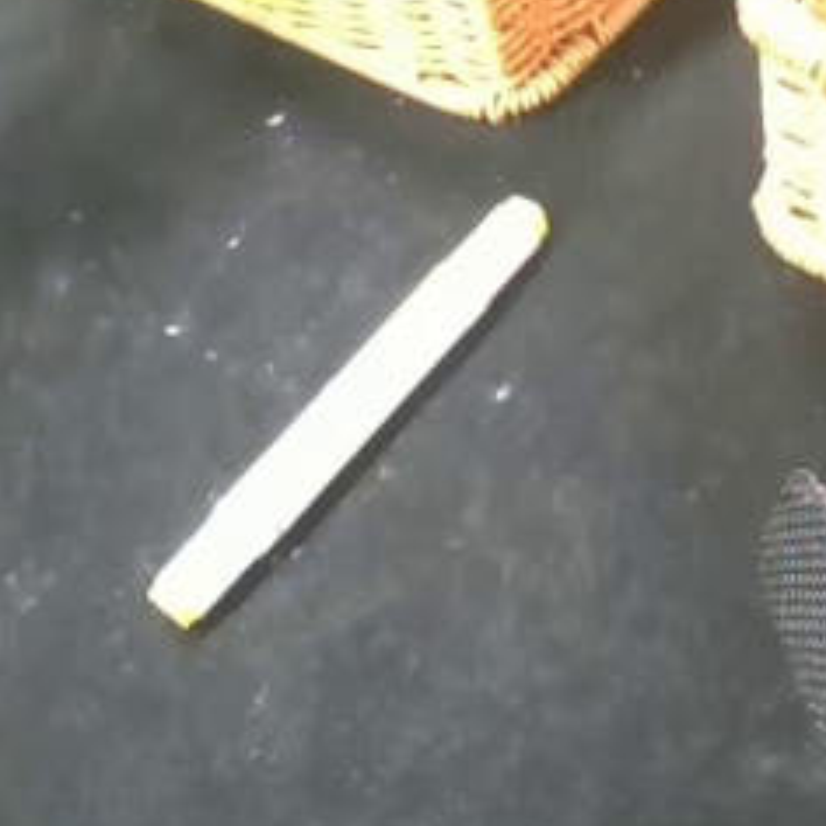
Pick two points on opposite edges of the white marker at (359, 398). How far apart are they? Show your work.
Real size ≈ 15.4 cm
Edge pixels: (166, 612), (536, 205)
Size in pixels = √((536 - 166)² + (612 - 205)²) = 550 px
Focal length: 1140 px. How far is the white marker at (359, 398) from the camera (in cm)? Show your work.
Depth = focal length · real size / size in pixels = 1140 · 15.4 / 550 = 31.9 cm
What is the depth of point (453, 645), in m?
0.275
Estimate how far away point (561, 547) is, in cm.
27.6
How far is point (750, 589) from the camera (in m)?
0.251
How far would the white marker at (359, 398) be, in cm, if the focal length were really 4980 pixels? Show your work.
Depth = focal length · real size / size in pixels = 4980 · 15.4 / 550 = 139.4 cm
